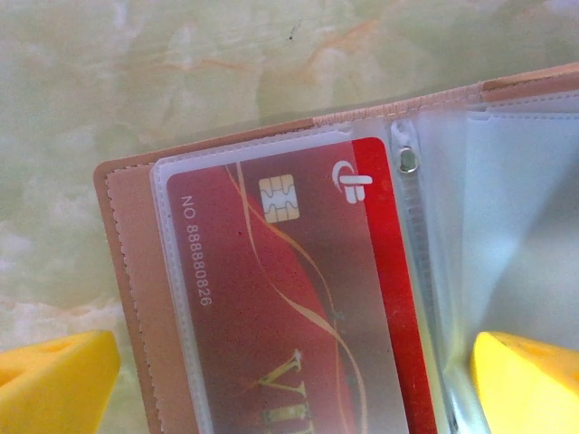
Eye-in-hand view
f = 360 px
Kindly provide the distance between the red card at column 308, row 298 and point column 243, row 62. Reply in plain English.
Taking depth into account, the red card at column 308, row 298 and point column 243, row 62 are 6.5 cm apart.
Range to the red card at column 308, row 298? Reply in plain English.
The depth of the red card at column 308, row 298 is 8.6 cm.
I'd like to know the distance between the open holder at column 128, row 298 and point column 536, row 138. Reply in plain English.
Taking depth into account, the open holder at column 128, row 298 and point column 536, row 138 are 11.0 cm apart.
